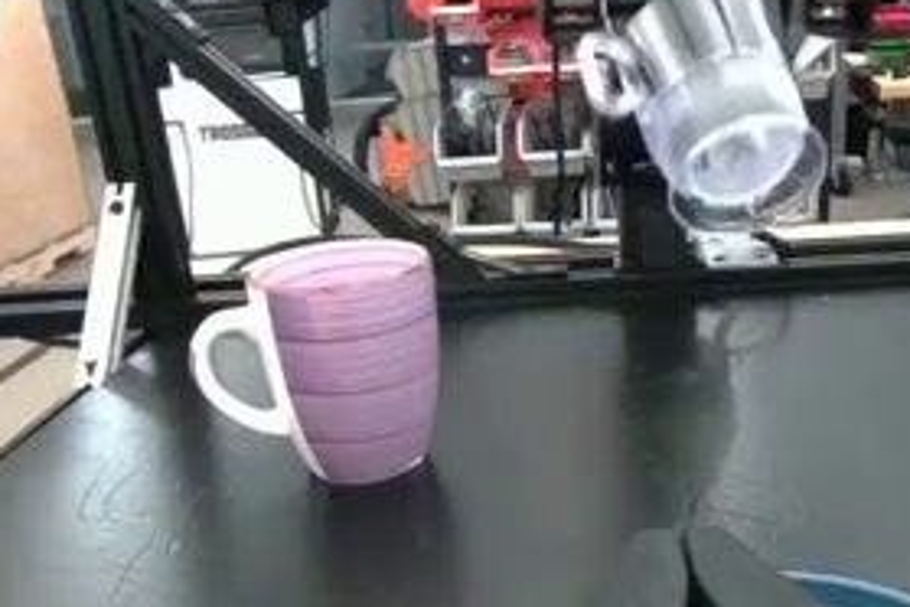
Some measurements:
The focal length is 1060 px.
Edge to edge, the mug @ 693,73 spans 6.7 cm.
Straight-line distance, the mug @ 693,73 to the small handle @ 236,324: 24.8 cm.
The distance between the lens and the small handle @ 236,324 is 51.4 cm.
